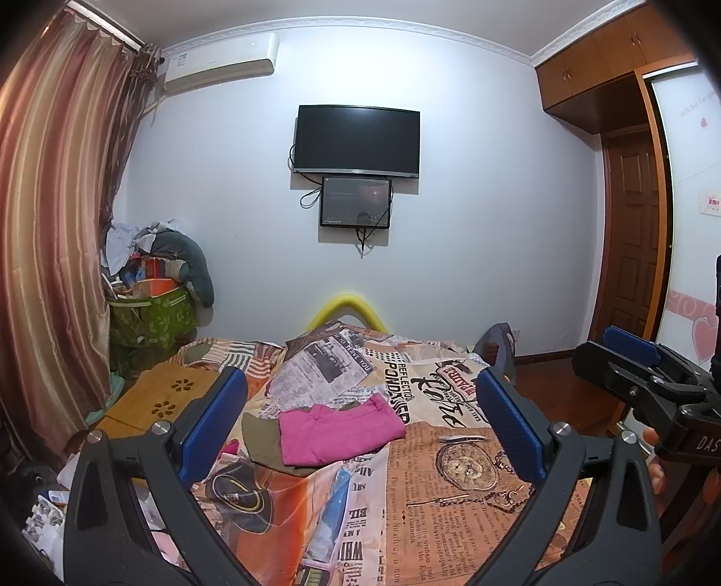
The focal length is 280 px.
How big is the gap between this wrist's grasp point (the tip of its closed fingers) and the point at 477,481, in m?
0.434

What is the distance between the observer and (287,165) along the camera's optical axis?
149.2 cm

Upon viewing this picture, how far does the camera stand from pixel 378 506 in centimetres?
31.2

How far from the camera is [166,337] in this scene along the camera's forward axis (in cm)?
121.2

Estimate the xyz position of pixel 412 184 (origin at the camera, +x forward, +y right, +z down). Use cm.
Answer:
(156.2, 30.8, -63.9)

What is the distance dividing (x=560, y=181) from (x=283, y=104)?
6.735 ft

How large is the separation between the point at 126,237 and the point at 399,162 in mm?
1844

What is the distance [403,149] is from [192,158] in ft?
4.464

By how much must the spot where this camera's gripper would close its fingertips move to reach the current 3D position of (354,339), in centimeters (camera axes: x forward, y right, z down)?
(78.2, -2.3, 12.9)

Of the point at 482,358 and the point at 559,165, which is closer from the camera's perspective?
the point at 482,358

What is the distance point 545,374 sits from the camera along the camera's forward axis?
172.2 centimetres

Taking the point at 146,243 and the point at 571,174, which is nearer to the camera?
the point at 146,243

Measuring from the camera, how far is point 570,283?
70.52 inches

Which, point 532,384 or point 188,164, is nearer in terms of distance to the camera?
point 188,164

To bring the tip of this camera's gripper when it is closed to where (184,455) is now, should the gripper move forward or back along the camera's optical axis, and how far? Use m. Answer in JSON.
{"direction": "back", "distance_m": 0.069}

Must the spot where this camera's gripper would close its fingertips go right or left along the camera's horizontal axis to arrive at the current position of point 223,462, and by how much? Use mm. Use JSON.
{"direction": "left", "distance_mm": 253}

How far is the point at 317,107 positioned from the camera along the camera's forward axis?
1355mm

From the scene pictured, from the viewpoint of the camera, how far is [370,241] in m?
1.624

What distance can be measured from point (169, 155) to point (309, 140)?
3.375 ft

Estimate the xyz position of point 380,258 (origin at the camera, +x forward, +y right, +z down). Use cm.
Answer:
(165.0, 11.2, -18.8)

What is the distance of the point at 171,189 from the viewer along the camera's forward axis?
1451 millimetres

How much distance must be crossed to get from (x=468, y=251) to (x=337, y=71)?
4.791 feet

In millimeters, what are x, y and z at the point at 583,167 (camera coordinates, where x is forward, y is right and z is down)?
(1587, 1861, -1027)

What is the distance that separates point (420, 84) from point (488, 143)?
600 mm

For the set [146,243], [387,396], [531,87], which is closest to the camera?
[387,396]

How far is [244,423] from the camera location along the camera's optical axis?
53.2 cm

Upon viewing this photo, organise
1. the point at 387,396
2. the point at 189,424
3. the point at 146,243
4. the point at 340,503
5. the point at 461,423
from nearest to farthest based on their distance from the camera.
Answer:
the point at 189,424, the point at 340,503, the point at 461,423, the point at 387,396, the point at 146,243
